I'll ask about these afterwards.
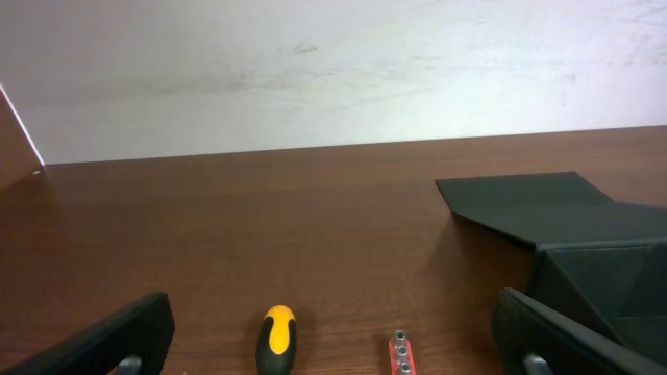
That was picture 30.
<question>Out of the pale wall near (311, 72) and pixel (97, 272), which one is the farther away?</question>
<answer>The pale wall near (311, 72)</answer>
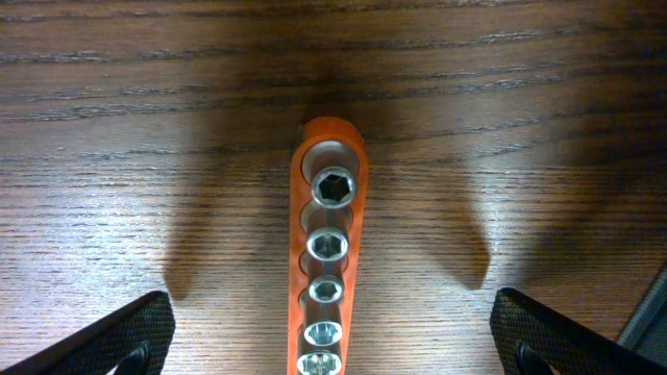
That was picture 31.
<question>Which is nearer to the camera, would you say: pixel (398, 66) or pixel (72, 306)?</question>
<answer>Pixel (398, 66)</answer>
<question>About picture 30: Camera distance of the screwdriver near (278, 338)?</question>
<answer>About 24.7 centimetres</answer>
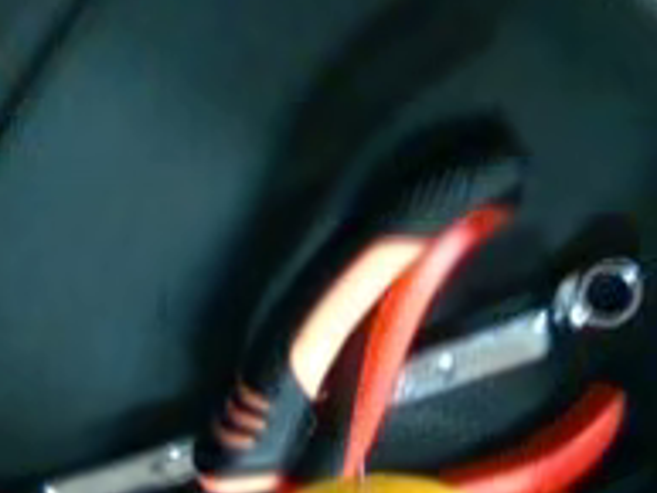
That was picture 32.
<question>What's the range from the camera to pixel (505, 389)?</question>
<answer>About 25.1 centimetres</answer>
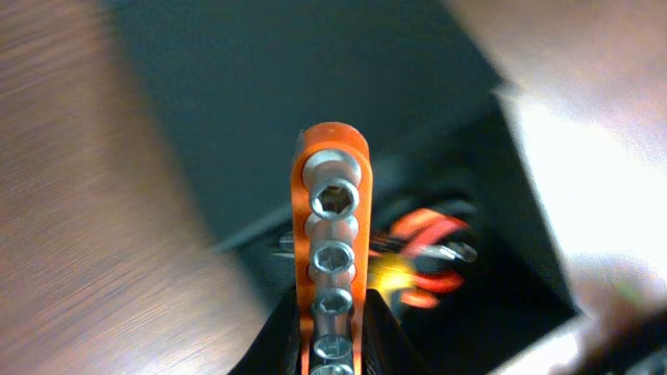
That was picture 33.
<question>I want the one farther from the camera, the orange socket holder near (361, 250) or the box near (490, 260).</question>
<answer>The box</answer>
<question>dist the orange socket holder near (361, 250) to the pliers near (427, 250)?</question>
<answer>About 22.7 centimetres</answer>
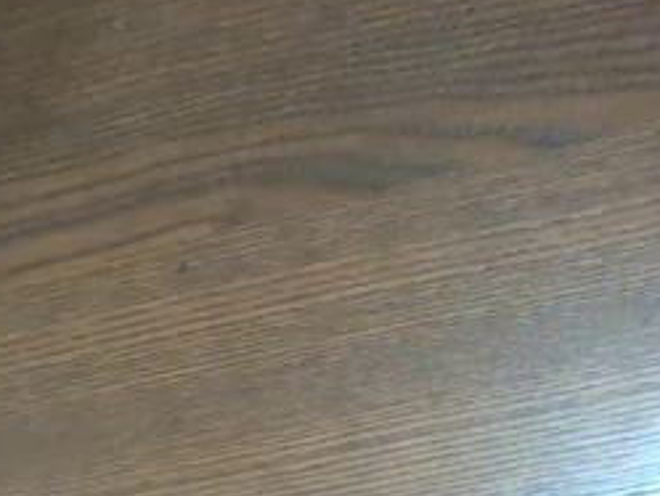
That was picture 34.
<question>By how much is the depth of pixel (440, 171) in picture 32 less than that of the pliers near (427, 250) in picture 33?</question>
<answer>7.0 centimetres</answer>
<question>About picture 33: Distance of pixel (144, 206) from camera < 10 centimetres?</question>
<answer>No</answer>
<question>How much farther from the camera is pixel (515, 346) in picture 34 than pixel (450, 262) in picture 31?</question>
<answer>16.2 centimetres</answer>
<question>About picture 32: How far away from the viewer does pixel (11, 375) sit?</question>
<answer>About 23.2 centimetres</answer>
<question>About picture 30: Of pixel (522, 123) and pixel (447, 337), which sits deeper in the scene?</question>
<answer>Pixel (522, 123)</answer>
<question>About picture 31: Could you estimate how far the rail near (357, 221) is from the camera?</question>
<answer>About 7.5 centimetres</answer>
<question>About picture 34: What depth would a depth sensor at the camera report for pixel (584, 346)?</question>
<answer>About 25.9 centimetres</answer>
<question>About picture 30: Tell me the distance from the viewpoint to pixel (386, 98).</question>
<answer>About 58.3 centimetres</answer>
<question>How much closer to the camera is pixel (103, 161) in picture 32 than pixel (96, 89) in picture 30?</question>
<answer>32.8 centimetres</answer>
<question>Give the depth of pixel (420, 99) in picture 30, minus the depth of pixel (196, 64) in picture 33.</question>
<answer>37.4 centimetres</answer>
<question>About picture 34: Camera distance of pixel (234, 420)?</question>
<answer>About 25.7 centimetres</answer>
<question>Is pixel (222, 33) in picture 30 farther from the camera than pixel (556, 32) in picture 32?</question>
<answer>Yes</answer>
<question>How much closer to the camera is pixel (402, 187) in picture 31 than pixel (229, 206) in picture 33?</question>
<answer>10.7 centimetres</answer>
